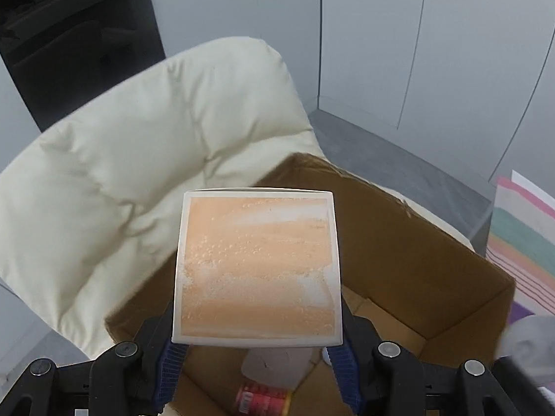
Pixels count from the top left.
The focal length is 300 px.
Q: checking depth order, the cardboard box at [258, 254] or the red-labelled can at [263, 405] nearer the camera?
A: cardboard box
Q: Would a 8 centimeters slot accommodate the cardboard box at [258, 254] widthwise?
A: Yes
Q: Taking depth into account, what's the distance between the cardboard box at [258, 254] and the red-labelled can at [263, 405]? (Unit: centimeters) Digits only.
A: 28.5
